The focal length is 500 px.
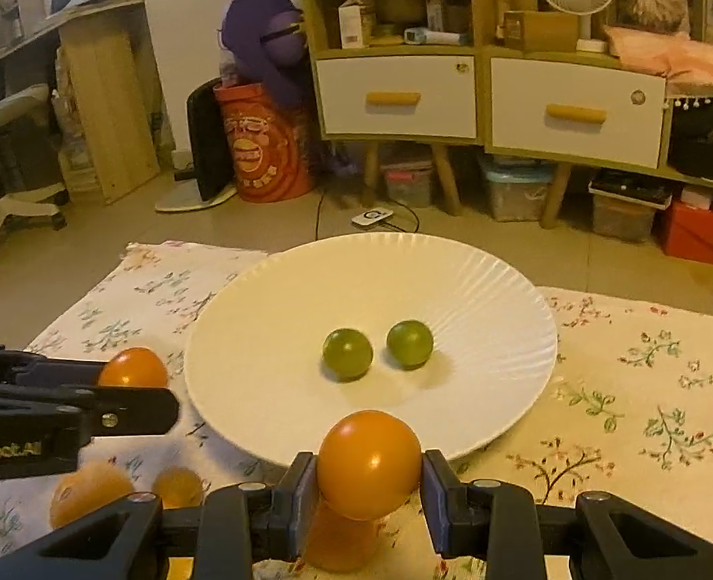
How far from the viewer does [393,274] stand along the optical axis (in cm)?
35.6

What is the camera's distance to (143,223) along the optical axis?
4.792 feet

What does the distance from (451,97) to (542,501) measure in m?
0.962

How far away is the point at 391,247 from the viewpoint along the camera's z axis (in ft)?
1.192

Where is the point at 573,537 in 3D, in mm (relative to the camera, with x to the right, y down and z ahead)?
(41, 46, 81)

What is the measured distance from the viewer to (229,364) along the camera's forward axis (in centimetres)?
28.8

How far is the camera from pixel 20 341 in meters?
1.030

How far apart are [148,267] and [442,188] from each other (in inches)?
36.50

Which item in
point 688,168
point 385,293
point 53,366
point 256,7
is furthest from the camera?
point 256,7

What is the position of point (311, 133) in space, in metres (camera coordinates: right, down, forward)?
(-0.130, -0.449, 1.390)

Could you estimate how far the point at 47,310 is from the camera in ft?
3.668

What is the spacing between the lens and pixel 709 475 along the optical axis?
205 millimetres

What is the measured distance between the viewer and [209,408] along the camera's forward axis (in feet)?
0.797

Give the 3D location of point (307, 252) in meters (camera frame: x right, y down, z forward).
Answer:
(-0.036, -0.028, 0.368)

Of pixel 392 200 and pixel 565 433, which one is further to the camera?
pixel 392 200

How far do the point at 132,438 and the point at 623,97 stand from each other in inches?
39.62

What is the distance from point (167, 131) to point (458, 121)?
1.244 meters

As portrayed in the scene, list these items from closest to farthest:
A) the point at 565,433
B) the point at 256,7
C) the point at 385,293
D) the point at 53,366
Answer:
the point at 53,366 < the point at 565,433 < the point at 385,293 < the point at 256,7

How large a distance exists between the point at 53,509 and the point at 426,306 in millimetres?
260

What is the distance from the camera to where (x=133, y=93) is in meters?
1.659

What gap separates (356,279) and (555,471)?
0.191 m

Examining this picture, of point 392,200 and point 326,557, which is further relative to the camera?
point 392,200

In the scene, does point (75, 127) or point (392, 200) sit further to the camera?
point (75, 127)
